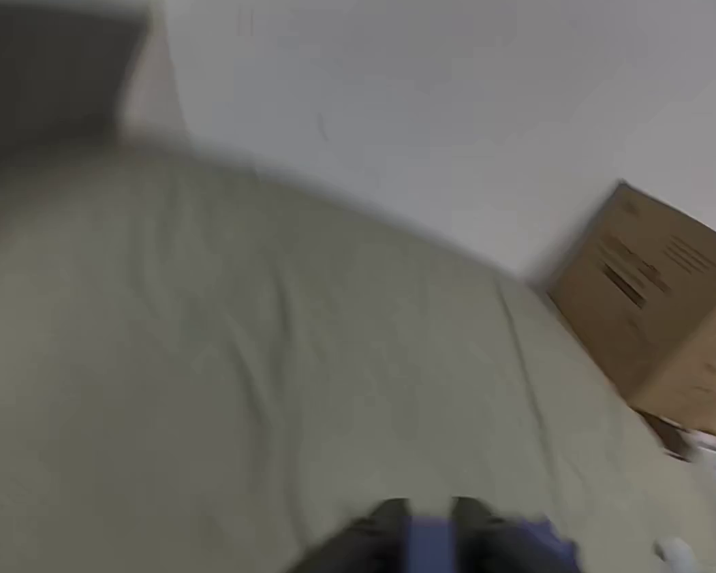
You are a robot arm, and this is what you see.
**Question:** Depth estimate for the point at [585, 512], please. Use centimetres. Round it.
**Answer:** About 38 cm

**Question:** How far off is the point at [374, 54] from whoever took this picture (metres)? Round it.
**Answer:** About 0.94 m

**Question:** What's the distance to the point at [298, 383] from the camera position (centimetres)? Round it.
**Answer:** About 40 cm

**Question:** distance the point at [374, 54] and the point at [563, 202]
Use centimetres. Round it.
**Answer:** About 75 cm

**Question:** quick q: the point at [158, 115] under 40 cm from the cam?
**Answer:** No

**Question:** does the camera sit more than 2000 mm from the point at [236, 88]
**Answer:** No

